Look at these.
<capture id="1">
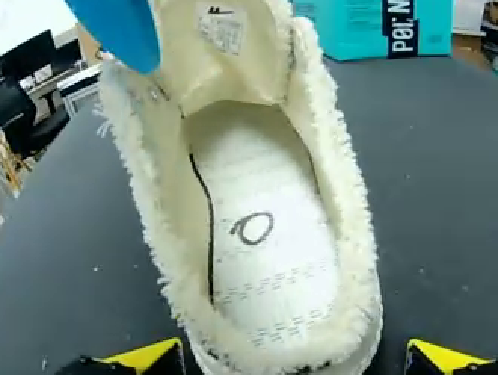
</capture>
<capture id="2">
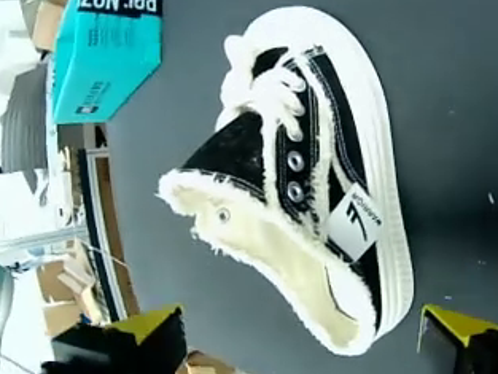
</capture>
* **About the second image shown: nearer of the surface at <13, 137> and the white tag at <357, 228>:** The white tag at <357, 228>.
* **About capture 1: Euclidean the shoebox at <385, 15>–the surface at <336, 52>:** 9.8 centimetres.
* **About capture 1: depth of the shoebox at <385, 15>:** 39.9 centimetres.
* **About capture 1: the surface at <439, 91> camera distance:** 31.0 centimetres.
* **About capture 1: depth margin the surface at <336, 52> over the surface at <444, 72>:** 6.3 centimetres.
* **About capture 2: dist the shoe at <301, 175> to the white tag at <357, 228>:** 4.5 centimetres.
